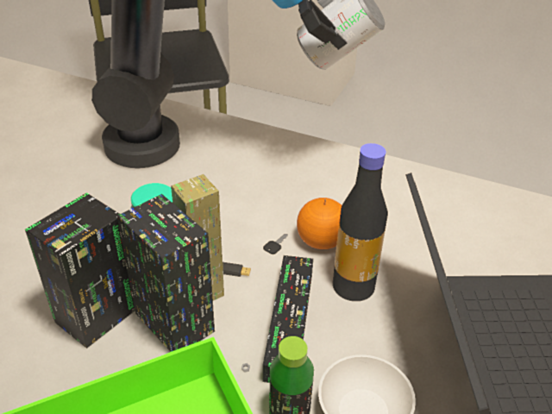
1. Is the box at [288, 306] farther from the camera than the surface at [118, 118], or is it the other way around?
surface at [118, 118]
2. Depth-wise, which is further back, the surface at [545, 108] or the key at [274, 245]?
surface at [545, 108]
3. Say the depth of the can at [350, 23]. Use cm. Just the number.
87.8
